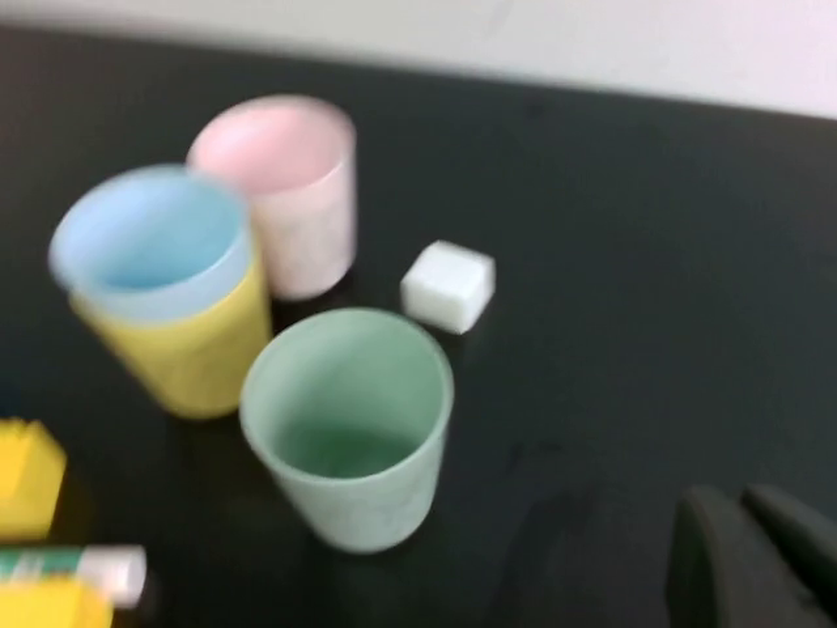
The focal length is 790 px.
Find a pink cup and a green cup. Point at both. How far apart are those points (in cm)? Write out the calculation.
Pink cup: pixel (283, 149), depth ≈ 43.0 cm
Green cup: pixel (347, 398), depth ≈ 34.7 cm
Gap in the image plane ≈ 13.4 cm
Depth gap = 43.0 - 34.7 = 8.3 cm
Distance = sqrt(gap in the image plane^2 + depth gap^2) = sqrt(13.4^2 + 8.3^2) = 15.8 cm
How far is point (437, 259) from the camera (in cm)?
41.5
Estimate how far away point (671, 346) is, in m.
0.400
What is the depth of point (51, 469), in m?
0.360
